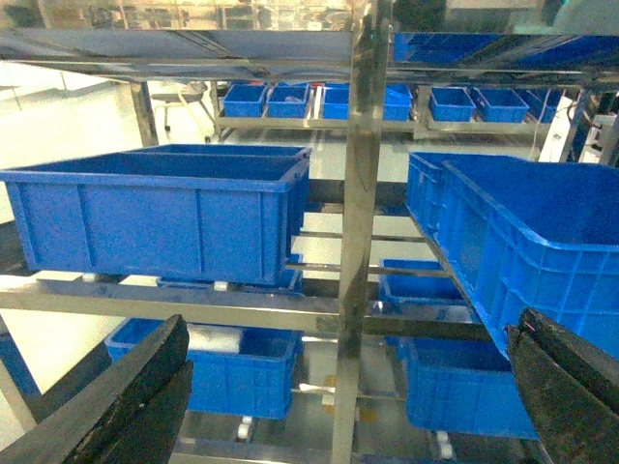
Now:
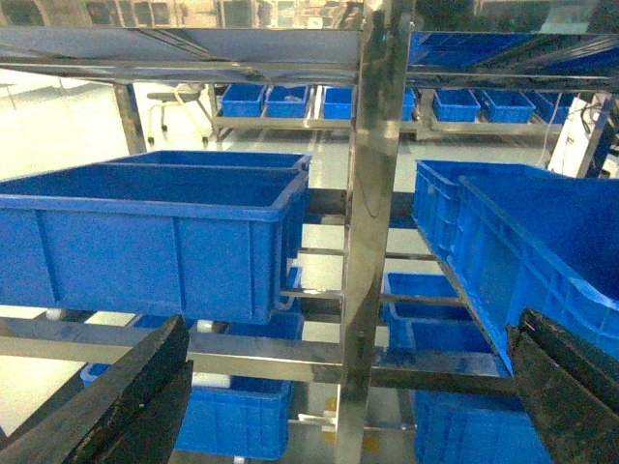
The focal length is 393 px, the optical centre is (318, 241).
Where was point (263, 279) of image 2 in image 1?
[271, 244]
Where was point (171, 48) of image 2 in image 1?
[195, 47]
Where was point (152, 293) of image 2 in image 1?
[175, 257]
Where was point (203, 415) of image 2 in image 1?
[215, 377]
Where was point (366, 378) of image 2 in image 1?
[359, 326]
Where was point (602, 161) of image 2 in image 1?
[578, 153]
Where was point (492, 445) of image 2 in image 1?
[475, 402]
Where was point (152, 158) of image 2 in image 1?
[166, 149]
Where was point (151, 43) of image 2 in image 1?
[180, 42]
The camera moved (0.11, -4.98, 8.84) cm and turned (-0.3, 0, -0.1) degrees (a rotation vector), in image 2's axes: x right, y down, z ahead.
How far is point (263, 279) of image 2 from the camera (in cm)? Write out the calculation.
Match in image 1: (271, 244)
Lens distortion: small
Without the rotation = (271, 244) rotated by (0.3, 0, 0.1) degrees = (271, 242)
Shift in y = 242 - 279 = -37 px
Pixels from centre = 242 - 241 = 1 px
Depth = (focal length × move down - pixels from centre × move ahead) / shift = (393 × (-4.98) - 1 × 8.84) / (-37) = (-1957.14 - 8.84) / (-37) = -1965.98 / (-37) = 53.1 cm
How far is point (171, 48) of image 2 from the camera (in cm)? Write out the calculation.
Match in image 1: (195, 47)
Lens distortion: small
Without the rotation = (195, 47) rotated by (0.3, 0, 0.1) degrees = (195, 44)
Shift in x = 195 - 171 = 24 px
Pixels from centre = 195 - 318 = -123 px
Depth = (focal length × move right - pixels from centre × move ahead) / shift = (393 × 0.11 - (-123) × 8.84) / 24 = (43.23 - (-1087.32)) / 24 = 1130.55 / 24 = 47.1 cm
